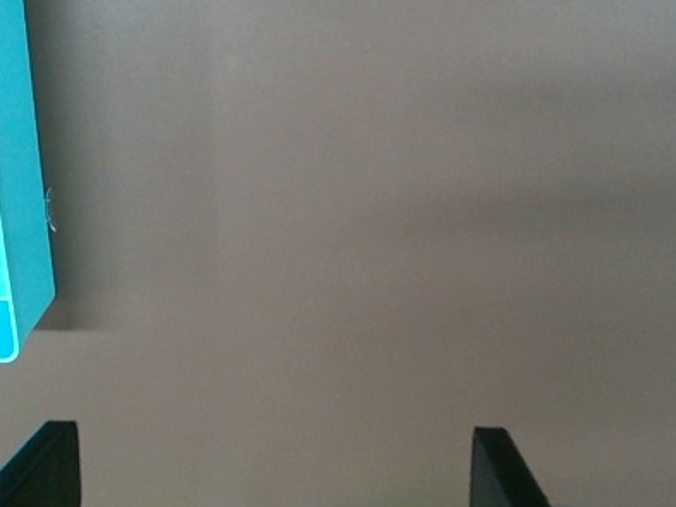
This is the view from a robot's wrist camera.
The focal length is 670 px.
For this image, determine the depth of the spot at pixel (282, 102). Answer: About 56.7 centimeters
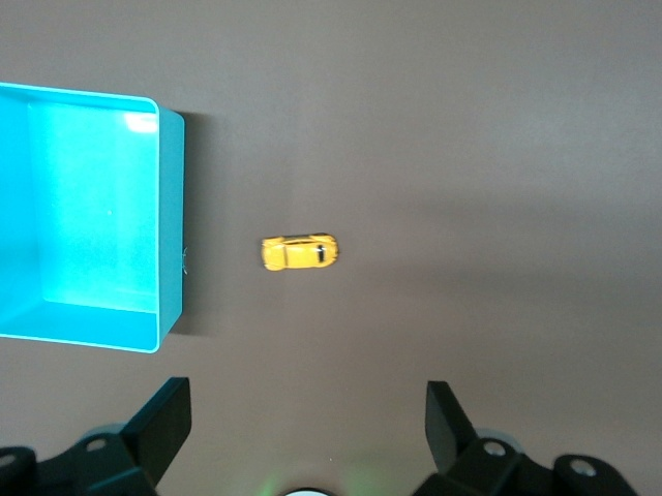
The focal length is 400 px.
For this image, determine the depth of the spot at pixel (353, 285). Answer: About 60.3 centimeters
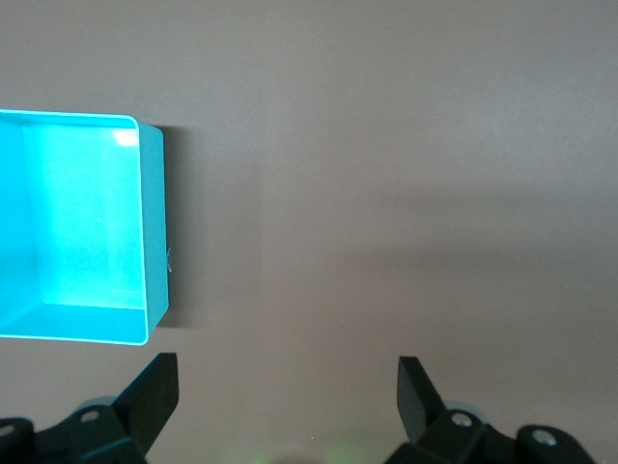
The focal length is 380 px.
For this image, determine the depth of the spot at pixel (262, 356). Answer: About 64.9 centimeters
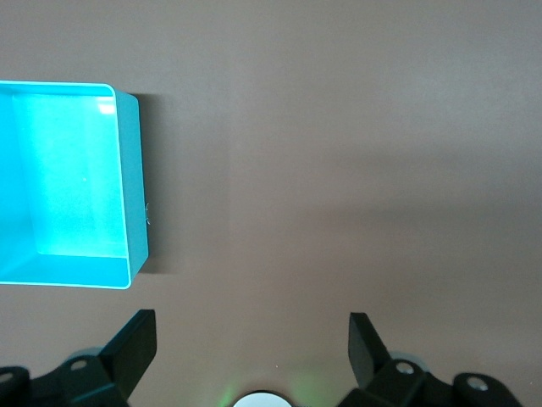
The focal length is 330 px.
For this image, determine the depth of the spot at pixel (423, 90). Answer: About 54.6 centimeters
